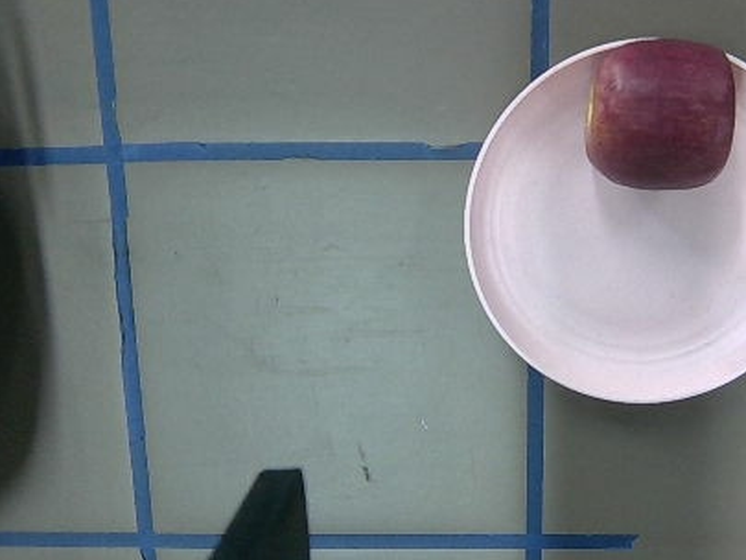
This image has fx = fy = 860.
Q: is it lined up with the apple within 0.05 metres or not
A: nope
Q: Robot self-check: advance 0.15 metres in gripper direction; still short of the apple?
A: yep
